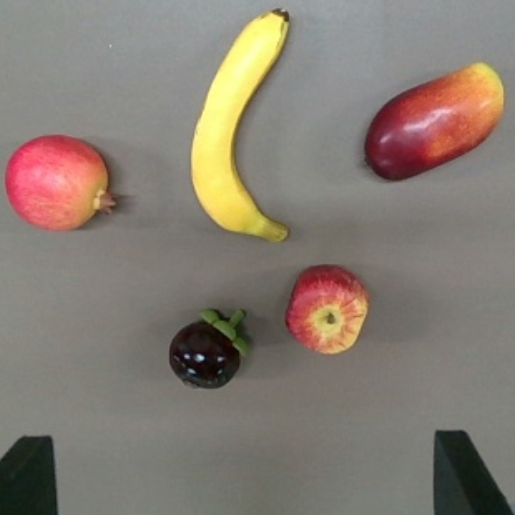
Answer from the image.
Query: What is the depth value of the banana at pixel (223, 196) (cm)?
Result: Around 52.3 cm.
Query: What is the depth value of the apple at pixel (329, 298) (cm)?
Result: Around 51.1 cm.
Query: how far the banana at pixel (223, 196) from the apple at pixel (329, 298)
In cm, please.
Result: Estimated: 11.8 cm.
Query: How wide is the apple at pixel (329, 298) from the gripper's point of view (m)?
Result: roughly 0.060 m
